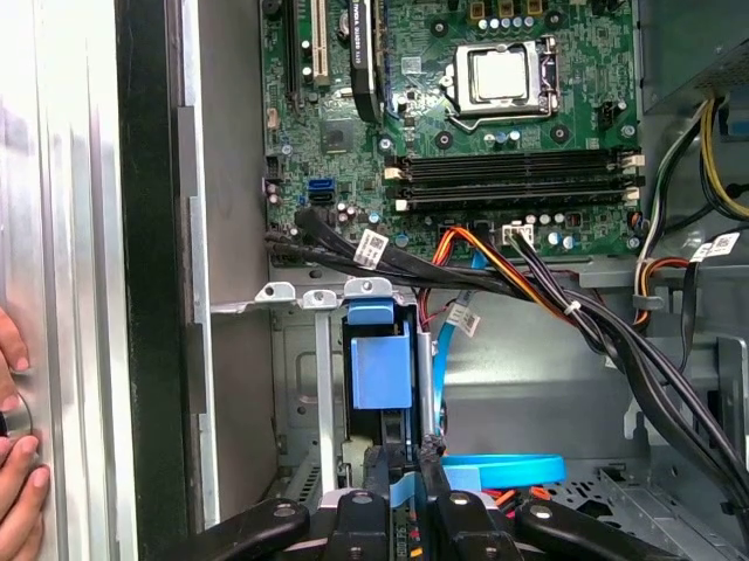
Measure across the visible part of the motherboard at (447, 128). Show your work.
Real size ≈ 24.2 cm
Edges: (266, 128), (637, 128)
Size in pixels = 637 - 266 = 371 px
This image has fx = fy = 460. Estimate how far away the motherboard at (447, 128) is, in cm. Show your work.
Depth = focal length * real size / size in pixels = 460 * 24.2 / 371 = 30.0 cm
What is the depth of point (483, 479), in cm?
15.7
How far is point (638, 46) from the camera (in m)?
0.30
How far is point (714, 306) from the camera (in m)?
0.23
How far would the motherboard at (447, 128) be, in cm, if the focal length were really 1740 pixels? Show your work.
Depth = focal length * real size / size in pixels = 1740 * 24.2 / 371 = 113.5 cm
